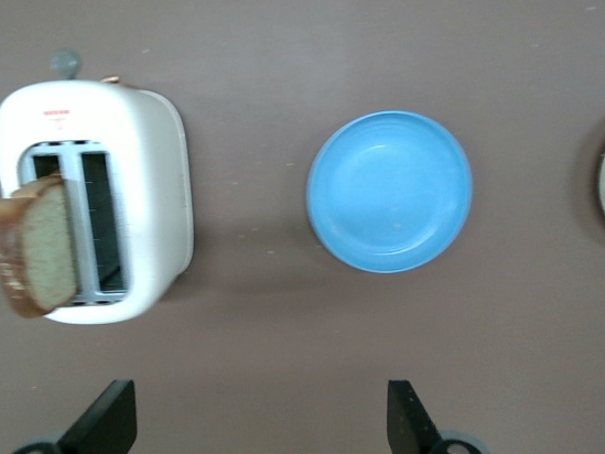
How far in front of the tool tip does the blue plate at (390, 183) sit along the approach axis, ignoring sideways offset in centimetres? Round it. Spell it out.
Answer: thirty-eight centimetres
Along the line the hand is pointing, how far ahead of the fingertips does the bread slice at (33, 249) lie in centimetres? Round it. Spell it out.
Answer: seventeen centimetres
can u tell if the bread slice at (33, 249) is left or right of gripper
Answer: left
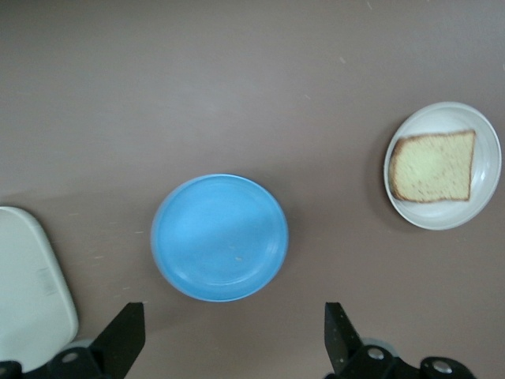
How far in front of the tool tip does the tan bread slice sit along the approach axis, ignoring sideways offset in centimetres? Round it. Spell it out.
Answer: thirty-two centimetres
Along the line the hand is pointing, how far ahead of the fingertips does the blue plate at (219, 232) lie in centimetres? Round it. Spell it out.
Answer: thirty-one centimetres
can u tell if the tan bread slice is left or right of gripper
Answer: right
